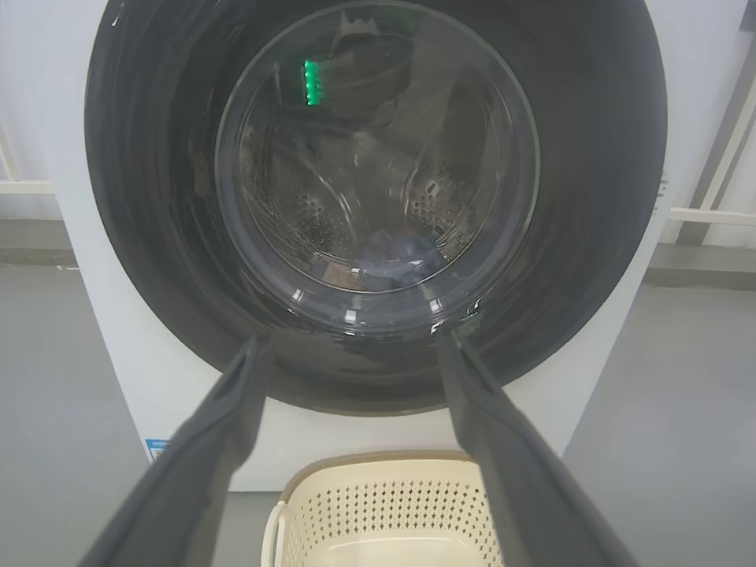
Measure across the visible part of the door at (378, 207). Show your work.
Actual size ≈ 49.3 cm
Edge pixels: (98, 207), (654, 207)
Size in pixels = 654 - 98 = 556 px
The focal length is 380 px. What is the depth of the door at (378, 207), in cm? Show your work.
Depth = focal length · actual size / size in pixels = 380 · 49.3 / 556 = 33.7 cm
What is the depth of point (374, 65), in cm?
31.5
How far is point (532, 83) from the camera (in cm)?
30.9
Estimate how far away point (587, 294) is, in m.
0.38
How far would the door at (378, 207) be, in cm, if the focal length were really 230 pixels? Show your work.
Depth = focal length · actual size / size in pixels = 230 · 49.3 / 556 = 20.4 cm
